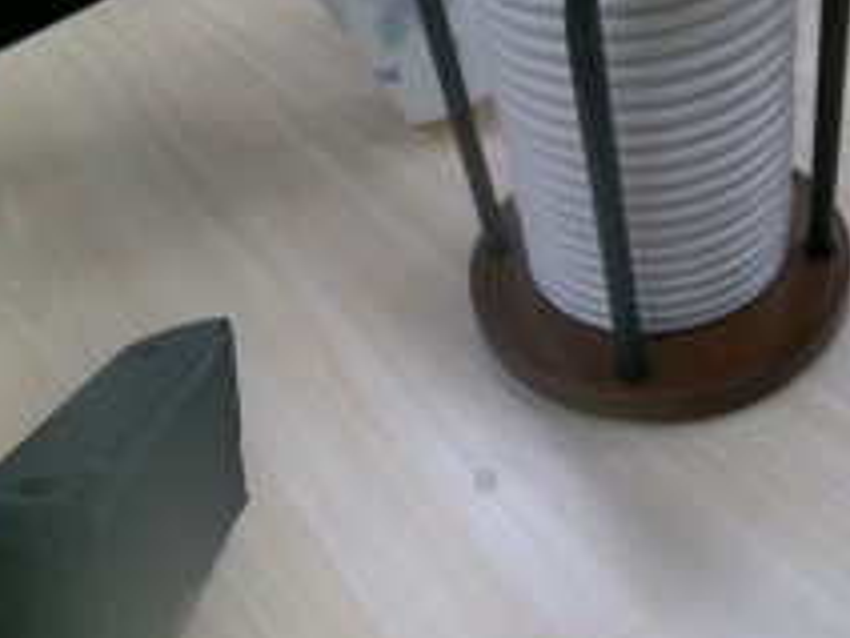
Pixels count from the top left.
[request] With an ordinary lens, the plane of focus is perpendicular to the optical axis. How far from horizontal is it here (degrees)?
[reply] 45
